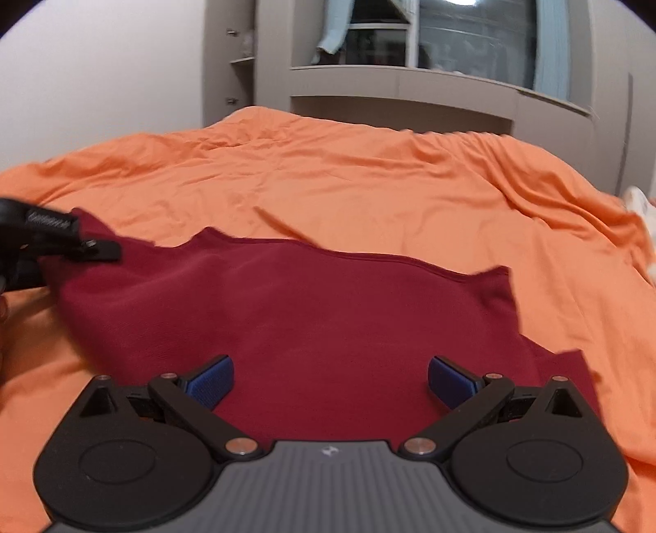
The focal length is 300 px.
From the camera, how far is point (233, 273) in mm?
281

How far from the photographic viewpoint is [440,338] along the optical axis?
223 mm

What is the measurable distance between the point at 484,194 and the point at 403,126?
1.26 meters

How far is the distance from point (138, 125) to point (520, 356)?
6.349ft

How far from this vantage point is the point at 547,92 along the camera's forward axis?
1314mm

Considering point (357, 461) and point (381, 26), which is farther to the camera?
point (381, 26)

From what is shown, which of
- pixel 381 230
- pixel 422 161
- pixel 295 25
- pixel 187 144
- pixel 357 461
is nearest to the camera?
pixel 357 461

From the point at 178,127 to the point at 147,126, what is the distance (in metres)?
0.23

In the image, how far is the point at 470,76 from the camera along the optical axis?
1.22 metres

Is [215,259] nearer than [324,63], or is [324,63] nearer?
[215,259]

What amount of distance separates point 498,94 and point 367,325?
165.1cm

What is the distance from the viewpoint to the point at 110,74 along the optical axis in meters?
0.98

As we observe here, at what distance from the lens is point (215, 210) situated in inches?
19.42

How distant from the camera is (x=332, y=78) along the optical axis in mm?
1508

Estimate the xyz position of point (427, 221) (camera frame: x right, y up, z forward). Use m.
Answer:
(0.156, 0.100, 0.468)

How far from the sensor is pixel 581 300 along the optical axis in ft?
0.89

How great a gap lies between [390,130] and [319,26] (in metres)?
1.57

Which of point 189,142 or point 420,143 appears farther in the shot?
point 189,142

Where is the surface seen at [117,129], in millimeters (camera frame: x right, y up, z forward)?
(-1171, 847, 1196)

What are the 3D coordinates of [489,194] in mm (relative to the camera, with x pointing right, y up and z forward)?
(371, 210, 622)

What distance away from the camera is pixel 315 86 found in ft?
5.15

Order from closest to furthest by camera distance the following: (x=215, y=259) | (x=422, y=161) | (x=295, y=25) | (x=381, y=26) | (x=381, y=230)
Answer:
(x=215, y=259) < (x=381, y=230) < (x=422, y=161) < (x=295, y=25) < (x=381, y=26)

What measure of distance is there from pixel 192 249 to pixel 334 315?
0.713ft
